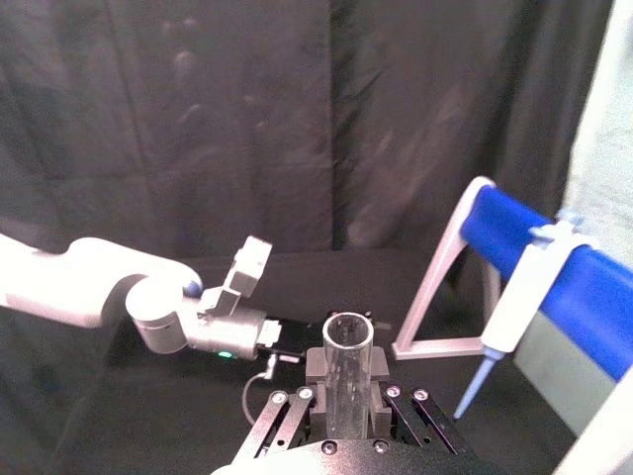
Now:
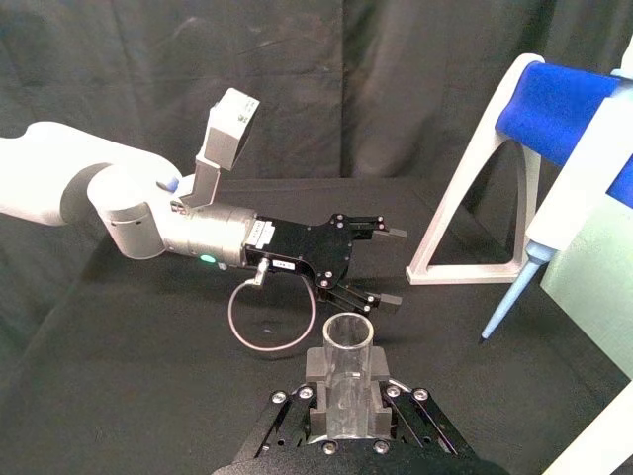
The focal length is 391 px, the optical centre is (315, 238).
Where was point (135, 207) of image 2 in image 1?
[166, 316]
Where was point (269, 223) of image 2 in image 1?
[276, 322]
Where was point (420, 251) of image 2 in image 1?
[404, 330]
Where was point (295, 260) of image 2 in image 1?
[298, 356]
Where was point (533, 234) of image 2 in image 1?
[486, 340]
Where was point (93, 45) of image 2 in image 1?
[113, 146]
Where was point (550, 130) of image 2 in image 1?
[499, 247]
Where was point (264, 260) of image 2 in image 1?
[273, 356]
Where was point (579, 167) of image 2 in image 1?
[516, 292]
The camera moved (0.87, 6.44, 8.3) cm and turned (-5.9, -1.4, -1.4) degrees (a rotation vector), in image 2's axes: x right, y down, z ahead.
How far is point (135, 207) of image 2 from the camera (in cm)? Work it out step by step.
Same point in image 1: (166, 316)
Lens distortion: small
Without the rotation = (166, 316) rotated by (5.9, 1.4, 1.4) degrees = (178, 271)
Shift in y = 271 - 207 = 64 px
Pixels from centre = 271 - 238 = 33 px
Depth = (focal length * move down - pixels from centre * move ahead) / shift = (391 * 6.44 - 33 * 8.3) / 64 = (2518.04 - 273.9) / 64 = 2244.14 / 64 = 35.1 cm
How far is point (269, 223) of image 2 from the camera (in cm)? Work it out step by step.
Same point in image 1: (276, 322)
Lens distortion: small
Without the rotation = (276, 322) rotated by (5.9, 1.4, 1.4) degrees = (285, 280)
Shift in y = 280 - 223 = 57 px
Pixels from centre = 280 - 238 = 42 px
Depth = (focal length * move down - pixels from centre * move ahead) / shift = (391 * 6.44 - 42 * 8.3) / 57 = (2518.04 - 348.6) / 57 = 2169.44 / 57 = 38.1 cm
